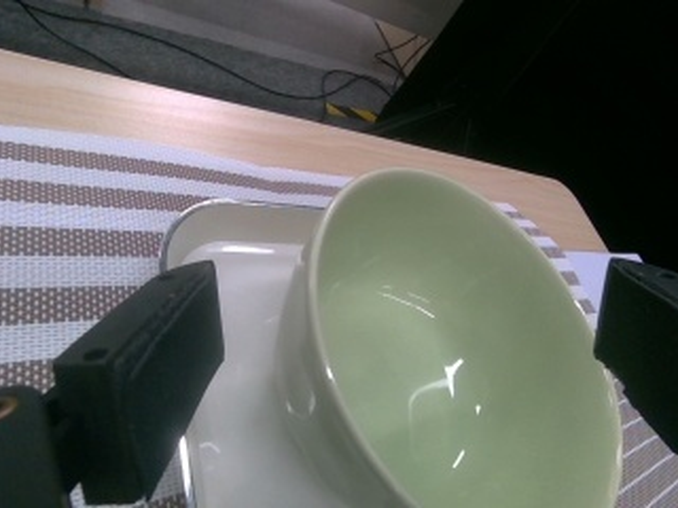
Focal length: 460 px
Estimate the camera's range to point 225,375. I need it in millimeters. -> 157 mm.
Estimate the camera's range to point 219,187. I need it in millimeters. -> 210 mm.
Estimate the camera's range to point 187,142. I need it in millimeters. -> 232 mm.
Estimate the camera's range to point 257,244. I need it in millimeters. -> 192 mm.
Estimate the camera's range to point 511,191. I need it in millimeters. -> 388 mm.
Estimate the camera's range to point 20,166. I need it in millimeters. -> 166 mm.
